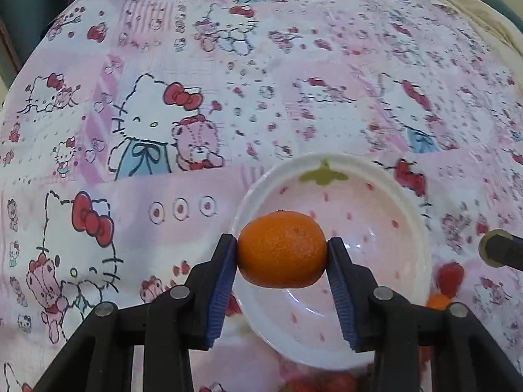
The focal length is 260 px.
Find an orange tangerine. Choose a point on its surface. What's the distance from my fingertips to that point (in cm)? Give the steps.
Where the fingertips would meet: at (279, 245), depth ≈ 13.1 cm
Orange tangerine: at (281, 249), depth ≈ 10.2 cm
Ahead = object depth - fingertip depth = 10.2 - 13.1 = -2.9 cm
Right of the fingertips ≈ 0.1 cm
Down from the fingertips ≈ -0.6 cm
Straight-line distance = √(ahead² + right² + down²) = √((-2.9)² + 0.1² + (-0.6)²) = 3.0 cm
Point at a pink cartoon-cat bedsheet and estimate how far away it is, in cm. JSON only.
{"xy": [177, 142], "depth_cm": 21.8}
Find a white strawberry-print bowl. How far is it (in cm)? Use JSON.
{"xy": [379, 216], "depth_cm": 25.8}
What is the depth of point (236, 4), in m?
0.364
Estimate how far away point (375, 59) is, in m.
0.365
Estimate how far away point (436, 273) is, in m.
0.235
